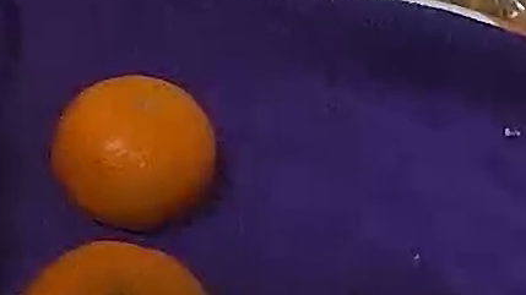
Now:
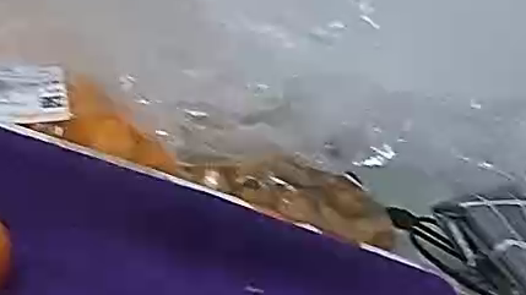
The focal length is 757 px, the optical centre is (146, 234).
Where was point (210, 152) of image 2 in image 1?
out of view
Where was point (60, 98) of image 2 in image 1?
out of view
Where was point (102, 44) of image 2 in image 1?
out of view
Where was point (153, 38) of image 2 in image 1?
out of view
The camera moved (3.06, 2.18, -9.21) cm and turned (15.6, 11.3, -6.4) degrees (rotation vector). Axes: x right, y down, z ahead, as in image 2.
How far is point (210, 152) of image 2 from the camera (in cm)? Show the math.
Same point in image 1: out of view, so can't triangulate
Depth: about 42.4 cm
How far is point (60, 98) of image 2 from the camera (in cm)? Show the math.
Same point in image 1: out of view, so can't triangulate
Depth: about 39.2 cm
